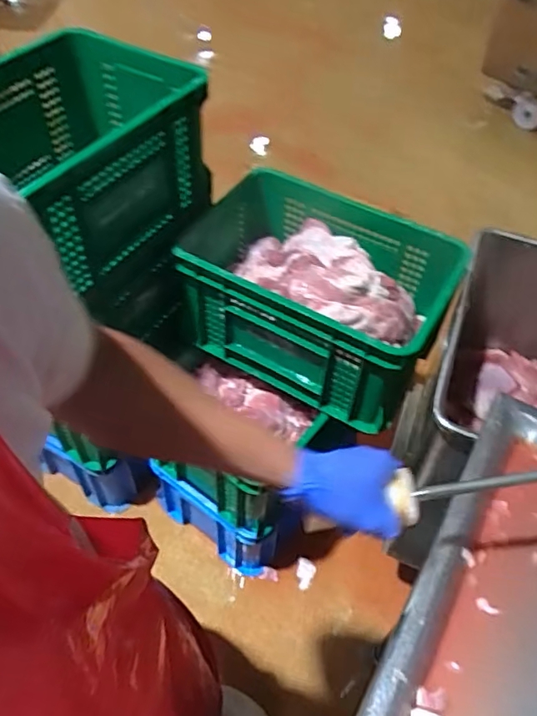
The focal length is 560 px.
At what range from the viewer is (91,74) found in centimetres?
115.4

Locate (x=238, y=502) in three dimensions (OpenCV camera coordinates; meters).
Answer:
(-0.065, 0.319, 1.237)

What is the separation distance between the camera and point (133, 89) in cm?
112.8

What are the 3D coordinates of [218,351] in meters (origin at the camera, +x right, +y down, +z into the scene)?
(-0.109, -0.014, 1.215)

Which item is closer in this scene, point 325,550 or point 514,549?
point 514,549

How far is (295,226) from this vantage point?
4.224ft

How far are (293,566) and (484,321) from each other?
0.816m

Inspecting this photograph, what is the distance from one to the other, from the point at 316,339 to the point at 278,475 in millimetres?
584

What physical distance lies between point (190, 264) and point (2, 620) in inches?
36.36

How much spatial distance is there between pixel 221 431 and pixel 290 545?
107.9 centimetres

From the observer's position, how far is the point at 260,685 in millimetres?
1274

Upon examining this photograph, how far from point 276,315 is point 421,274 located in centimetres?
37.5

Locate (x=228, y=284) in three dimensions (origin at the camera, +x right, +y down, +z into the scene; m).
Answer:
(-0.077, -0.138, 1.065)

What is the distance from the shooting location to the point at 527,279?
1.389 meters

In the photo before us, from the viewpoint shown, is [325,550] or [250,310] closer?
[250,310]

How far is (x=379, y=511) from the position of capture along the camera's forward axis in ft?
1.660

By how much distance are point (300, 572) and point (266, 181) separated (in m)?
0.957

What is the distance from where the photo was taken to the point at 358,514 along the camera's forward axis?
49.5 cm

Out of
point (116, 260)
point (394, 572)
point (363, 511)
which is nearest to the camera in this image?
point (363, 511)

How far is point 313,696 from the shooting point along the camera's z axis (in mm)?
1261

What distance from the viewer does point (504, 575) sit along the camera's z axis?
641 mm

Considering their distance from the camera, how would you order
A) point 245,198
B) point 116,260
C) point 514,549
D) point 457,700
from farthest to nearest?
point 245,198 > point 116,260 > point 514,549 > point 457,700

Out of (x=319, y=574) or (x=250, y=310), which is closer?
(x=250, y=310)
